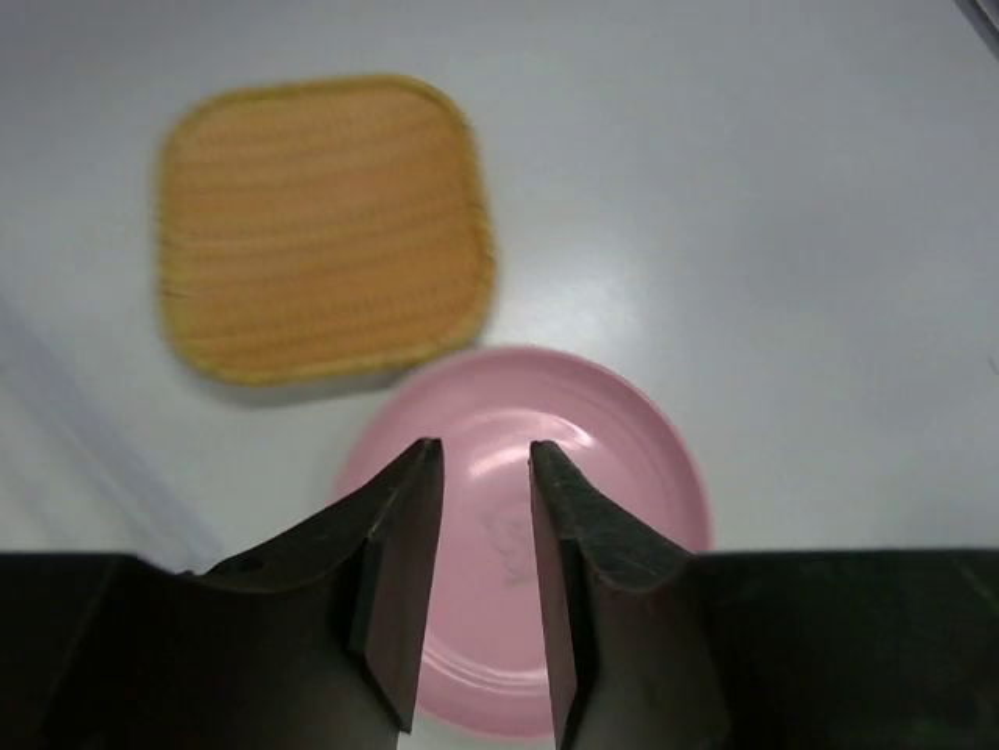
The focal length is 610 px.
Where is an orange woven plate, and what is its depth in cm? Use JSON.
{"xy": [328, 246], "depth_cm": 36.8}
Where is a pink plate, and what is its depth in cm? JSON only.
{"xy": [490, 402], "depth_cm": 34.8}
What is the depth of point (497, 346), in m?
0.37
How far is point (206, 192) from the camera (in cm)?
37.1
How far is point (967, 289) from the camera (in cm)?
40.2
